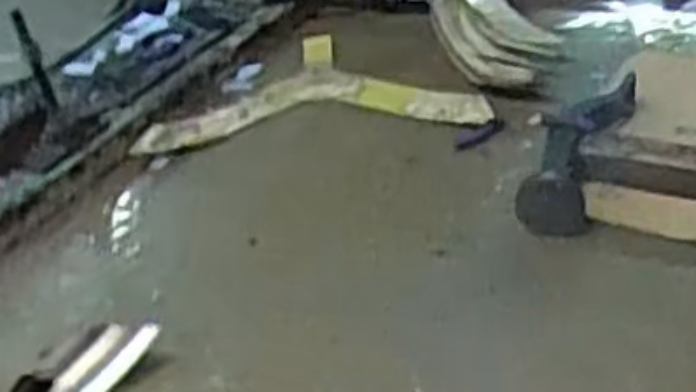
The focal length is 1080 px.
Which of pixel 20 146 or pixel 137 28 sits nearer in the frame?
pixel 20 146

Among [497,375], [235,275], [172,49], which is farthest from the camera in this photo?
[172,49]

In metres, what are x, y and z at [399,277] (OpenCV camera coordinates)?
(0.025, 0.038, 0.518)

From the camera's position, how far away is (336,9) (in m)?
0.747

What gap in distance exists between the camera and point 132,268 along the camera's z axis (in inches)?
21.59

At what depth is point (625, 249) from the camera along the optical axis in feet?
1.639

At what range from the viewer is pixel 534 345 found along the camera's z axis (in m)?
0.469

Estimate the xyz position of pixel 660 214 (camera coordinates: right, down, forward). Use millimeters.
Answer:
(153, 10, 517)

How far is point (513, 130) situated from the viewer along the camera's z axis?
1.945 ft

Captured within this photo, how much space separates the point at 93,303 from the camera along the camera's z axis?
21.04 inches

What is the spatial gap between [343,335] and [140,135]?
8.40 inches

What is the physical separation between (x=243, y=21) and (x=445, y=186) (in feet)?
0.733

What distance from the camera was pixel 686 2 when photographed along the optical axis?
2.309 feet

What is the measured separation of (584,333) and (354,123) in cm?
22.2

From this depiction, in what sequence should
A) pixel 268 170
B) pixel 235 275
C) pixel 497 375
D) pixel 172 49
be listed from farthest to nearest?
pixel 172 49, pixel 268 170, pixel 235 275, pixel 497 375

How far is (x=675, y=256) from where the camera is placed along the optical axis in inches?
19.32

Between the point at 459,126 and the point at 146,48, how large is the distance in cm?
22.2

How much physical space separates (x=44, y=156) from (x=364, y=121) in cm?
17.5

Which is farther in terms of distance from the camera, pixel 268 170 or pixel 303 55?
pixel 303 55

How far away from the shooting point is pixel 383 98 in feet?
2.137

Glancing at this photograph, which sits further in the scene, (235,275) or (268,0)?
(268,0)

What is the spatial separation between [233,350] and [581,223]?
0.565ft

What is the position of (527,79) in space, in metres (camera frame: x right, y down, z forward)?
(0.104, -0.067, 0.619)
